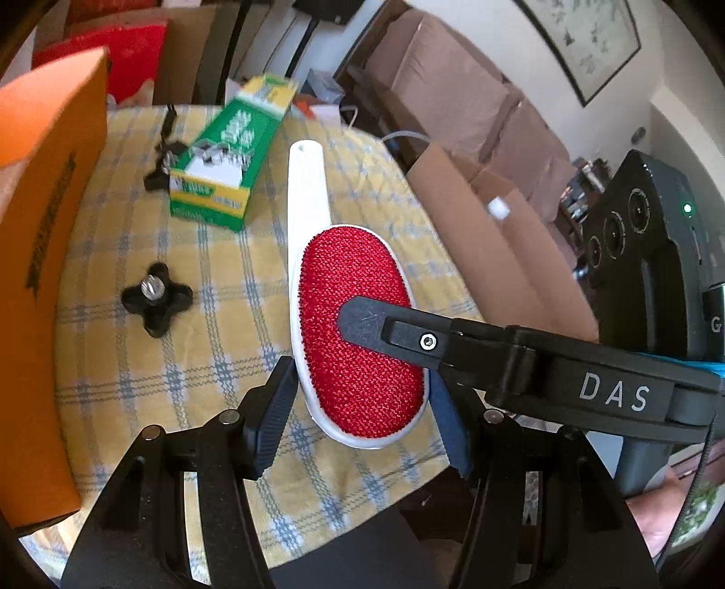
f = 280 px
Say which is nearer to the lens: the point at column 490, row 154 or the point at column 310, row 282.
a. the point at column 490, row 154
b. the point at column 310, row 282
b
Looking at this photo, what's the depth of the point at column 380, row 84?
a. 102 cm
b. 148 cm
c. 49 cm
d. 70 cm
d
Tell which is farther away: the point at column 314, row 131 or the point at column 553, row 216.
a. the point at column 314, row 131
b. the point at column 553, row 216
b
